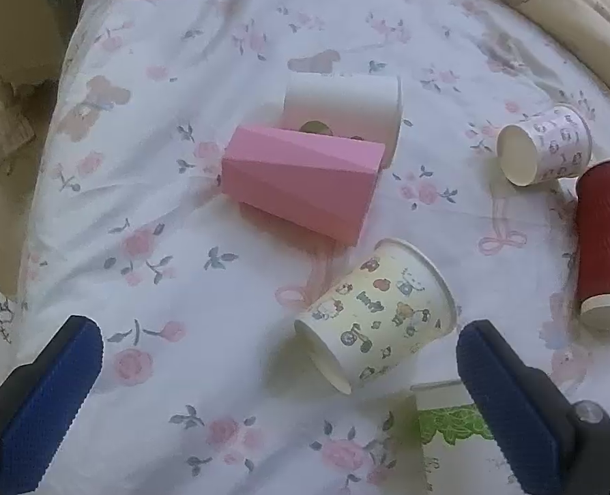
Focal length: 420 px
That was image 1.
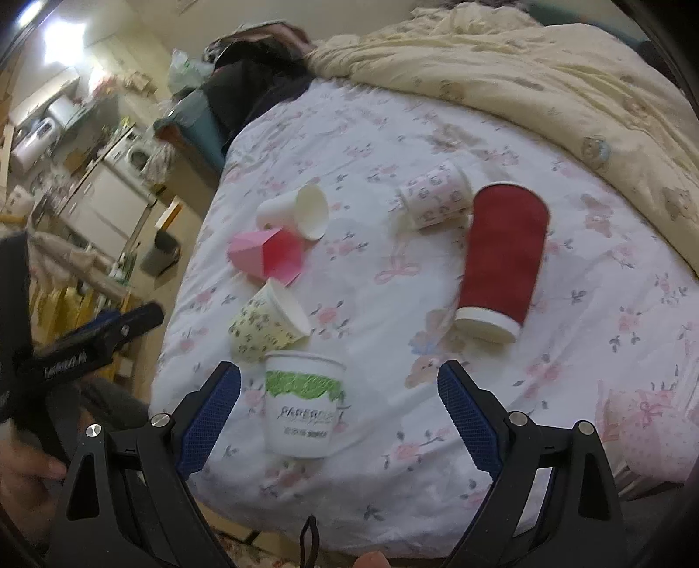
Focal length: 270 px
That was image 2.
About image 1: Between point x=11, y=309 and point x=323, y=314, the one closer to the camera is point x=323, y=314.
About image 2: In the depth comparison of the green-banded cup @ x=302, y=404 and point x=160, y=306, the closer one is point x=160, y=306.
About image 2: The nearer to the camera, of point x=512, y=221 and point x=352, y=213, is point x=512, y=221.
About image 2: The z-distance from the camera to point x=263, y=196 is 42.9 centimetres.
